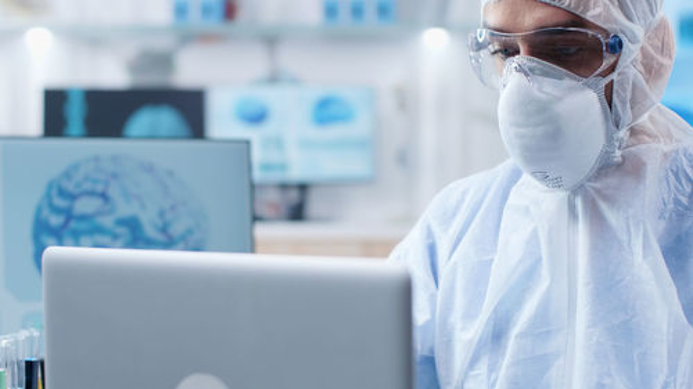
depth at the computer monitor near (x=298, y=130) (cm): 310.8
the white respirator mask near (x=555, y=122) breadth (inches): 5.5
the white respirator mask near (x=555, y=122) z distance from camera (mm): 1151
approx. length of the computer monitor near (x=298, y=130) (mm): 489
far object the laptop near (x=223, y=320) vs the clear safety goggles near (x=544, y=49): clear safety goggles
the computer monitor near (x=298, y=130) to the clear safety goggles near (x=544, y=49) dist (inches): 77.6
